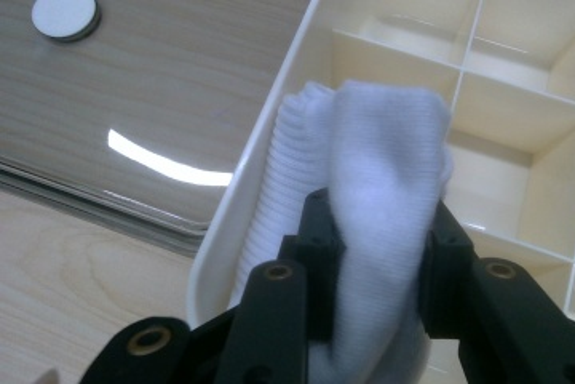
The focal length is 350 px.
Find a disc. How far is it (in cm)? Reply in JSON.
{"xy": [64, 16], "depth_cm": 19.9}
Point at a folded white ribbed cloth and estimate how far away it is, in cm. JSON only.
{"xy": [384, 160], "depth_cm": 8.9}
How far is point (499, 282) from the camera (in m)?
0.066
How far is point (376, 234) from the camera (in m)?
0.082
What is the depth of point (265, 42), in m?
0.200
